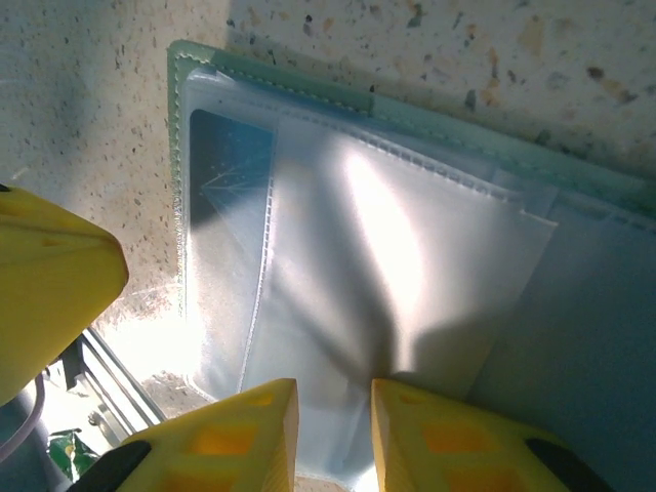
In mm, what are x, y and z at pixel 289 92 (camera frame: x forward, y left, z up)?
(84, 8, 33)

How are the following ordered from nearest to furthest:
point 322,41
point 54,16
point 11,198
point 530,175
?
point 530,175, point 322,41, point 11,198, point 54,16

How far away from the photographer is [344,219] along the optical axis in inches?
3.11

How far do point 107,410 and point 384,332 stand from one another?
0.827ft

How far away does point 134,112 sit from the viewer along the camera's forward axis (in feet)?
0.436

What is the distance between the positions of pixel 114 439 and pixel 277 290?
0.242m

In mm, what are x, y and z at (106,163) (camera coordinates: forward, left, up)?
(158, 88, 34)

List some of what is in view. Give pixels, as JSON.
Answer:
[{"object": "clear pocket", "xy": [390, 256]}]

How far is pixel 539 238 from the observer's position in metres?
0.061

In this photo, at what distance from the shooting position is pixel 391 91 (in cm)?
7.4

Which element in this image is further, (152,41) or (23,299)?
(152,41)

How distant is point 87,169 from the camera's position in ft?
0.560

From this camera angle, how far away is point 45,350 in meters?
0.090

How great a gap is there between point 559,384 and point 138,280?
0.159 metres

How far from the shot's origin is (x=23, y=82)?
0.617ft

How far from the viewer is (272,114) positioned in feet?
0.269

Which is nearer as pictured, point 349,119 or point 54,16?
point 349,119

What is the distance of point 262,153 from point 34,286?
0.056 m
